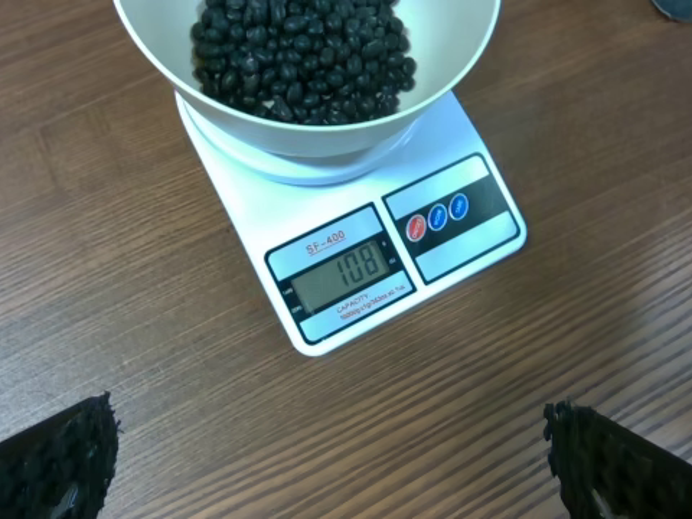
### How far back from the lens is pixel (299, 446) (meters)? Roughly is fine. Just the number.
0.25

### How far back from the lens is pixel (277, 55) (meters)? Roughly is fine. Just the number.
0.24

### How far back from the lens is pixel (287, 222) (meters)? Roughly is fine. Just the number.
0.25

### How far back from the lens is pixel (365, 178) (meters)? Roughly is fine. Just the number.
0.26

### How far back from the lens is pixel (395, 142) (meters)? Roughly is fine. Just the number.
0.25

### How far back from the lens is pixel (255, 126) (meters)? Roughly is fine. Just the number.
0.18

